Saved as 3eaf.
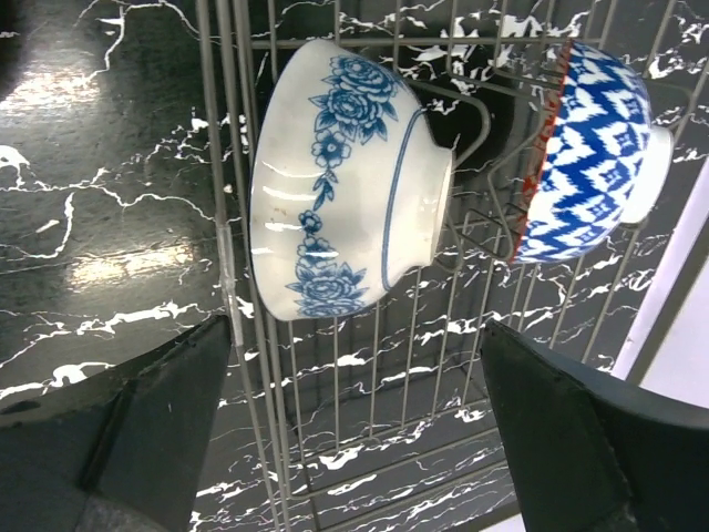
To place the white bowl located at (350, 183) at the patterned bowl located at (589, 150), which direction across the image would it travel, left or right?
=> Right.
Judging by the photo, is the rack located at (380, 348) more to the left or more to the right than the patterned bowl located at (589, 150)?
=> Left.
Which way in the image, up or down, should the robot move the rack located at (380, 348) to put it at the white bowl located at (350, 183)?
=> Up.
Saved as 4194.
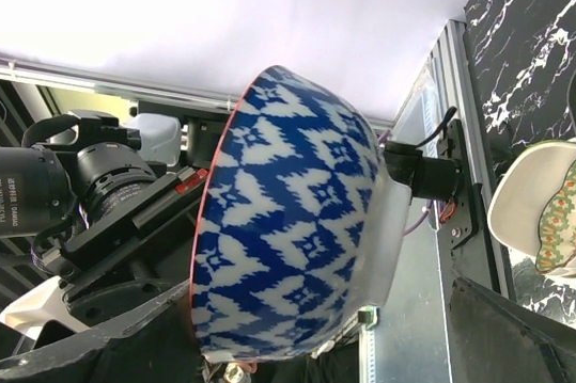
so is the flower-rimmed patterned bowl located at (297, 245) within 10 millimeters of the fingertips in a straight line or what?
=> No.
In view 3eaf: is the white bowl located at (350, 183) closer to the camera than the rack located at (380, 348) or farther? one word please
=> Closer.
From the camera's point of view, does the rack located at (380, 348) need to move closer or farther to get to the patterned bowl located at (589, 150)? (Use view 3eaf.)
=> Closer.
